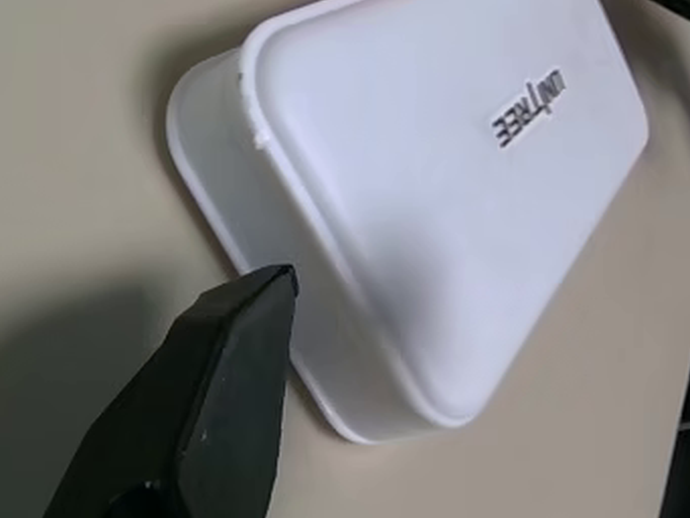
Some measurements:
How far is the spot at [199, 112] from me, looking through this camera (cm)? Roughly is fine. 14 centimetres.
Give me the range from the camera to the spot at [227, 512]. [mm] 96 millimetres.
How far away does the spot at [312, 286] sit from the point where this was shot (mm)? 147 millimetres.
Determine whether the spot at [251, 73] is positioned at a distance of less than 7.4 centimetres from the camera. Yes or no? No.
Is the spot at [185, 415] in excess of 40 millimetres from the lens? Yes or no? Yes.
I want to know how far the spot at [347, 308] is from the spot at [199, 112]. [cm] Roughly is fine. 4 centimetres.
